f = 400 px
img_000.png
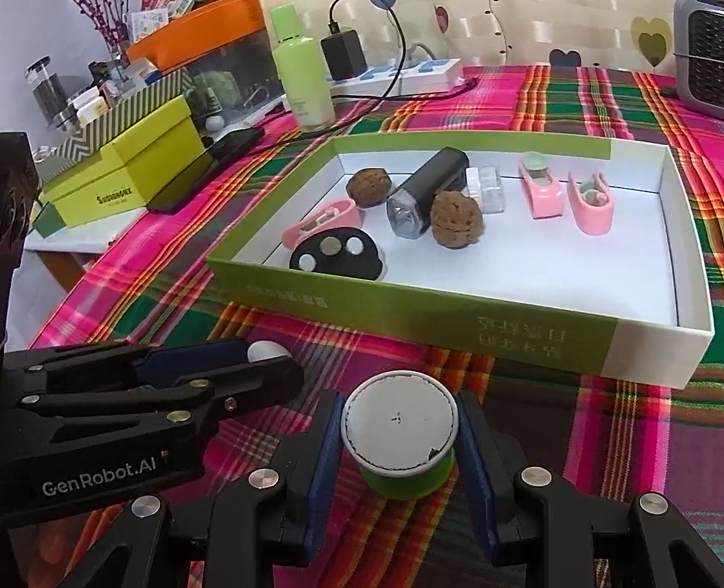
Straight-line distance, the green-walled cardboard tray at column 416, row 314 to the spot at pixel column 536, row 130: 225 mm.
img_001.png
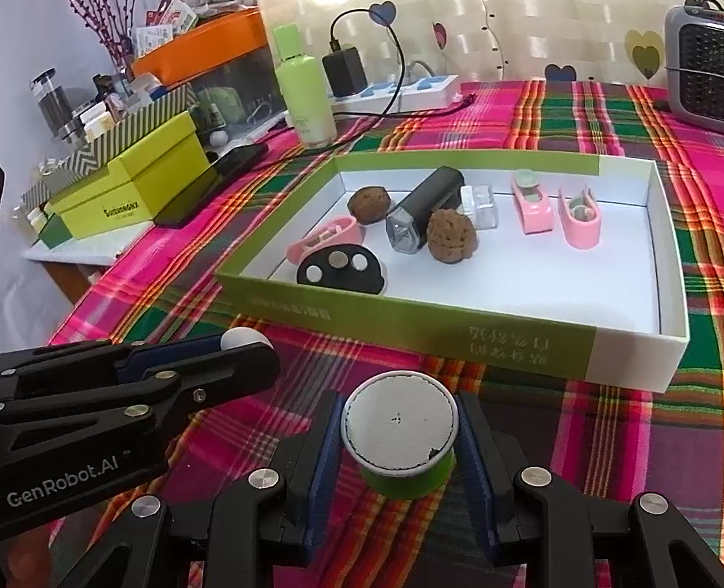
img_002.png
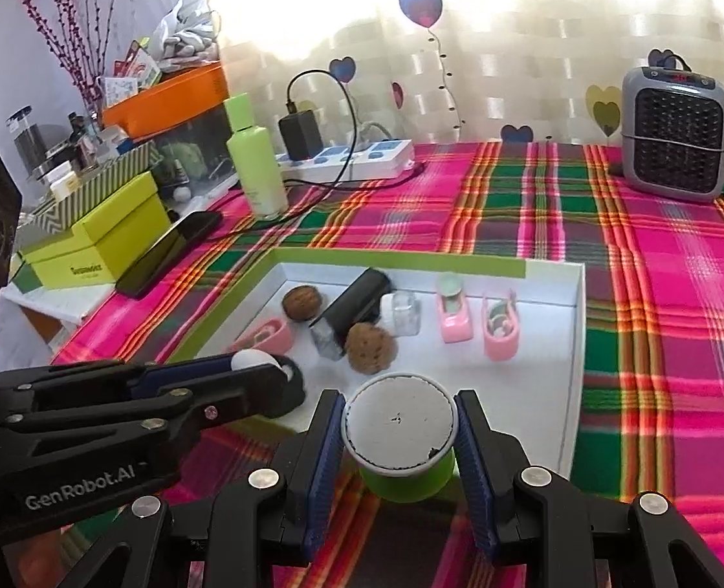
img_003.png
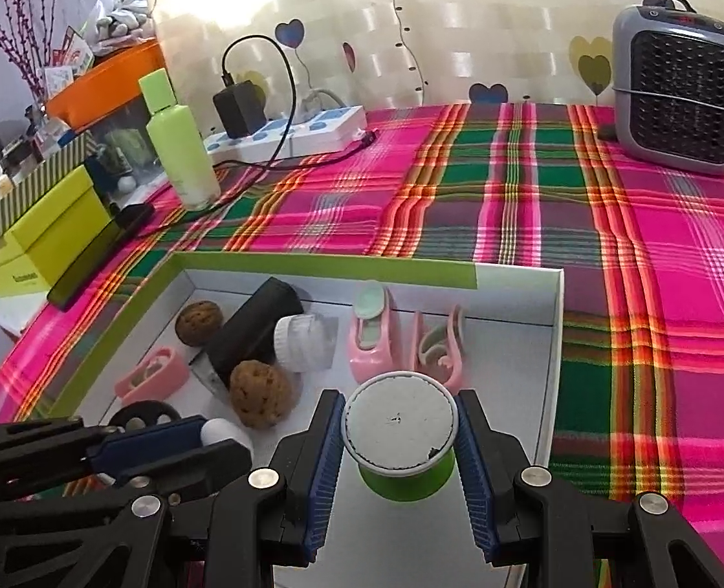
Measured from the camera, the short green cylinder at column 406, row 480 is 103 mm away.
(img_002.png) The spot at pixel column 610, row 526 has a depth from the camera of 58 mm.
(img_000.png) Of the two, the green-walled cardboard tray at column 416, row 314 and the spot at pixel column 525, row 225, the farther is the spot at pixel column 525, row 225.
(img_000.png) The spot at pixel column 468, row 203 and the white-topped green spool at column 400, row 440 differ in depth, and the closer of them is the white-topped green spool at column 400, row 440.
